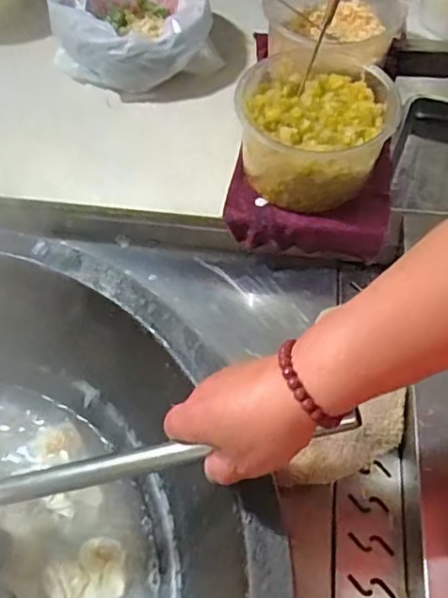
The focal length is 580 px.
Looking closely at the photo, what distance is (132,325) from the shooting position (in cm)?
53.7

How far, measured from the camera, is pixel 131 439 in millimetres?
572

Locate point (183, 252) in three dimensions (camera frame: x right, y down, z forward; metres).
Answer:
(-0.046, -0.052, 0.653)

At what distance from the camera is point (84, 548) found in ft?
1.78

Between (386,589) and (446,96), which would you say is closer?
(386,589)

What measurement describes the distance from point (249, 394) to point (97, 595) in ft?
0.98

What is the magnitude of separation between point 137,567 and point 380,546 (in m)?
0.22

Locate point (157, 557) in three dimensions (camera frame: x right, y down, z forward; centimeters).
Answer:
(-6.2, 24.1, 53.1)

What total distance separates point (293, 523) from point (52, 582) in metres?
0.24

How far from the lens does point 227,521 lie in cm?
45.4

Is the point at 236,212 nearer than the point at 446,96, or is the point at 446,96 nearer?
the point at 236,212

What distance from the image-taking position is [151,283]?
0.62 metres

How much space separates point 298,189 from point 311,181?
0.02 m

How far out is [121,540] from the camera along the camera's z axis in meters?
0.55

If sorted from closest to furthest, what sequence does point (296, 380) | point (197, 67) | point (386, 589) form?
point (296, 380) < point (386, 589) < point (197, 67)

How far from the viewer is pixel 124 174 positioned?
0.63 meters

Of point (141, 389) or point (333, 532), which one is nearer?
point (333, 532)

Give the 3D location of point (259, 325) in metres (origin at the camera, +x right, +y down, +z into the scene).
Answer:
(0.036, 0.027, 0.598)

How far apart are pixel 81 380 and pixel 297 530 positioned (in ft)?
0.89

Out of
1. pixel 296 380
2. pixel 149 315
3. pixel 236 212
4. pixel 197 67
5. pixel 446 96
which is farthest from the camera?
pixel 446 96

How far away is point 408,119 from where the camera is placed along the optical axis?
4.560ft

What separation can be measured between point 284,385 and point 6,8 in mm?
729

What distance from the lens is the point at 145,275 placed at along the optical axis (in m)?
0.63
